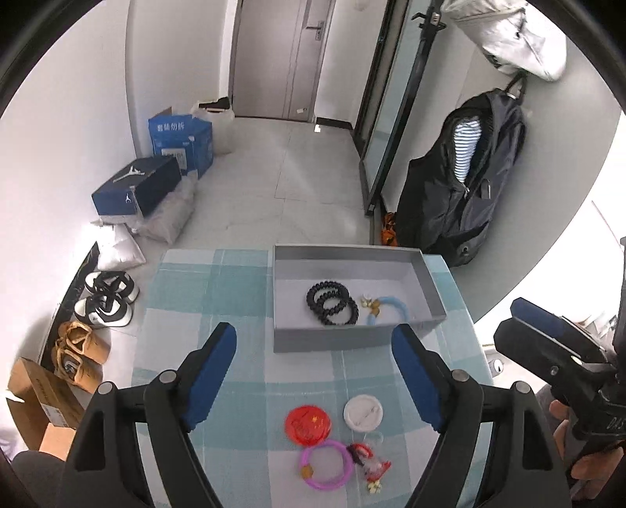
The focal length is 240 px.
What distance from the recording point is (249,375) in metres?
0.222

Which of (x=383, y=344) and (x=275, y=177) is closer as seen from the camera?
(x=383, y=344)

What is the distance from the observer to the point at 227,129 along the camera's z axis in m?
1.244

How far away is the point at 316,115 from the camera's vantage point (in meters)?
2.023

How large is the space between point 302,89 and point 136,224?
193.0 cm

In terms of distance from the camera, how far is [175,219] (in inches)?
32.23

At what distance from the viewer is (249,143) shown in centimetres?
154.8

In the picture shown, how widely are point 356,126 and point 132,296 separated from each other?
2058 millimetres

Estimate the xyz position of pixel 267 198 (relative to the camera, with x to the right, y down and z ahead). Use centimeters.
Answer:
(-22.1, -33.1, 113.1)

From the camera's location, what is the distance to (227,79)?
1642 millimetres

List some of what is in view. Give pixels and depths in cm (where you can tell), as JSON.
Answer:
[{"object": "grey open box", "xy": [282, 296], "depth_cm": 28.4}, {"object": "small red-and-clear trinket", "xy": [370, 460]}, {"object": "light blue bracelet", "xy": [391, 308]}, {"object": "dark backpack", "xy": [465, 176], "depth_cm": 38.7}, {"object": "purple bracelet", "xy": [325, 464]}]

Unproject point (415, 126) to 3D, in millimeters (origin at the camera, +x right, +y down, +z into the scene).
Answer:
(411, -562, 782)

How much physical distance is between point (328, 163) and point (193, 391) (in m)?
1.606

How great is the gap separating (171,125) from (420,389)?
134.0 cm

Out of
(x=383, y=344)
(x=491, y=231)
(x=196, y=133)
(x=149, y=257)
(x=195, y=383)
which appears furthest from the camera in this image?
(x=196, y=133)

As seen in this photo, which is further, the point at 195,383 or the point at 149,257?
the point at 149,257

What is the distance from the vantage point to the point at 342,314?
0.281m

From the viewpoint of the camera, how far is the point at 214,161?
131.8 cm
